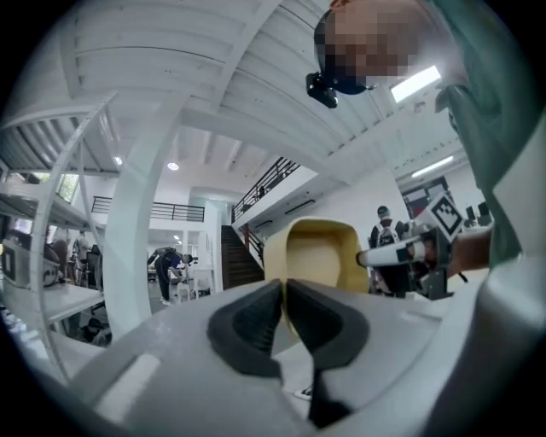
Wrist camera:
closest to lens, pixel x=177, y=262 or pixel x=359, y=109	pixel x=359, y=109
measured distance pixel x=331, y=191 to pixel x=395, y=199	5.6 feet
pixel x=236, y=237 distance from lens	18.6 feet
